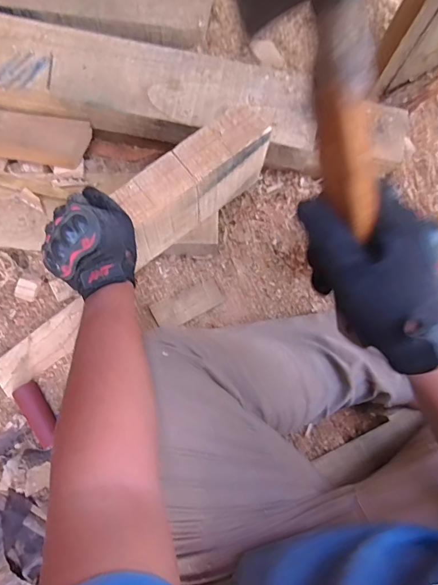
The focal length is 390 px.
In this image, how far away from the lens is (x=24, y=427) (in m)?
0.57

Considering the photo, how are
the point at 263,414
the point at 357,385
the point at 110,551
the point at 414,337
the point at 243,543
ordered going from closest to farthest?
the point at 110,551, the point at 414,337, the point at 243,543, the point at 263,414, the point at 357,385

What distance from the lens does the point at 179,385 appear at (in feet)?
1.43

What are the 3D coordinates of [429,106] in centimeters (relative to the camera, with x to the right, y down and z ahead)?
(44.2, -38.9, 95.4)

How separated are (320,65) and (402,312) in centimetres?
17.3

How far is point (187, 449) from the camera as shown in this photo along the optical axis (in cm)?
41.5

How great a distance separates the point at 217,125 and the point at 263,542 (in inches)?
20.00

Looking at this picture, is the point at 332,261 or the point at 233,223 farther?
the point at 233,223

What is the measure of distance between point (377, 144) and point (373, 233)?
0.45m

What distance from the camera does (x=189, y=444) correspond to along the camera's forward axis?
1.371 feet

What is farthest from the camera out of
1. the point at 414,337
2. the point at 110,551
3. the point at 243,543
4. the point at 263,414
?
the point at 263,414

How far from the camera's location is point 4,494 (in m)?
0.54

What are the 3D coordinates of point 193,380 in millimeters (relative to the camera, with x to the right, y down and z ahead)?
(-30, 102, 445)

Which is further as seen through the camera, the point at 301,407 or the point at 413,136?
the point at 413,136

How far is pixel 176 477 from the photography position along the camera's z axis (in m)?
0.41

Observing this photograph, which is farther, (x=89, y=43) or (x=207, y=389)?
(x=89, y=43)

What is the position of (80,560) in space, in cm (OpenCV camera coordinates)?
(-9.7, 18.8, 24.8)

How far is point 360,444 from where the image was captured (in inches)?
24.05

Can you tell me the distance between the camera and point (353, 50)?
0.760ft

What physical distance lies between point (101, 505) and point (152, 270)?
0.43m

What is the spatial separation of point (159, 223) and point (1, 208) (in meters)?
0.28

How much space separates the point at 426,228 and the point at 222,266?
1.247 ft

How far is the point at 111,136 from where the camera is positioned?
70.0 cm
